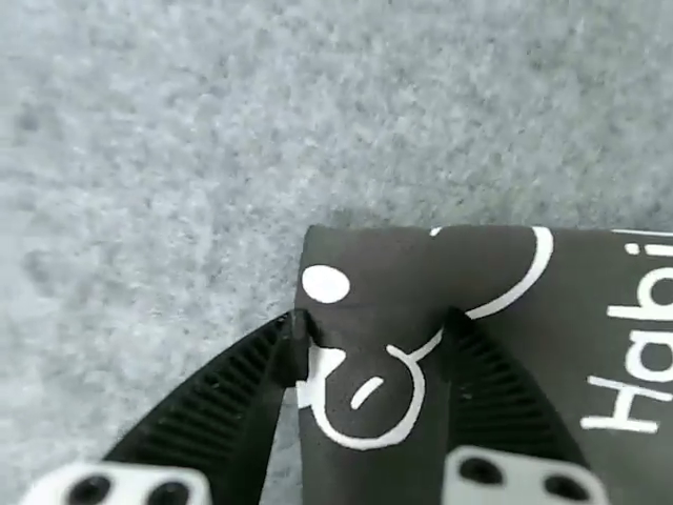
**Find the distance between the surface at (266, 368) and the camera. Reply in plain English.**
Close to 0.105 meters.

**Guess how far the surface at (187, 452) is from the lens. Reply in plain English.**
Around 0.084 meters.

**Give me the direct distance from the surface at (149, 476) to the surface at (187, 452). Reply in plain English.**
Best guess: 0.009 meters.

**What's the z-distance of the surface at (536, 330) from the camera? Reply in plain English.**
The camera is 0.129 meters from the surface at (536, 330).

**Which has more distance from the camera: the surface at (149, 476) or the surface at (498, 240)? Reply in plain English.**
The surface at (498, 240) is the farther one.

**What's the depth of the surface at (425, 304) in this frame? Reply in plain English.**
About 0.130 meters.

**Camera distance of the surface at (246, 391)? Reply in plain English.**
Somewhere near 0.098 meters.

